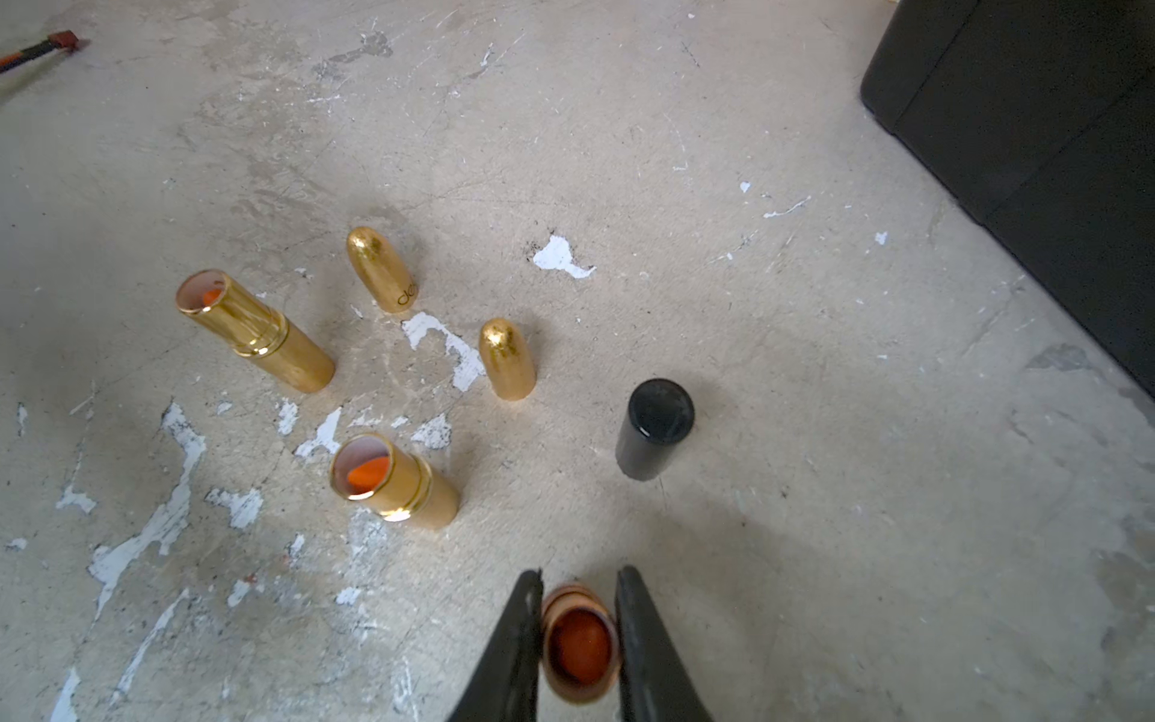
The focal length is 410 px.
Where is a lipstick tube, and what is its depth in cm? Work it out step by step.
Location: (262, 337)
Opposite edges: (239, 355), (271, 309)
Apparent size = sqrt((271 - 239)^2 + (355 - 309)^2) = 56 px
Actual size: about 1.9 cm
Distance from the camera = focal length * actual size / apparent size = 410 * 1.9 / 56 = 13.9 cm
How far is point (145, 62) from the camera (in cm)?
28.2
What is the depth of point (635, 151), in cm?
23.7
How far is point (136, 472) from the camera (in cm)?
16.2
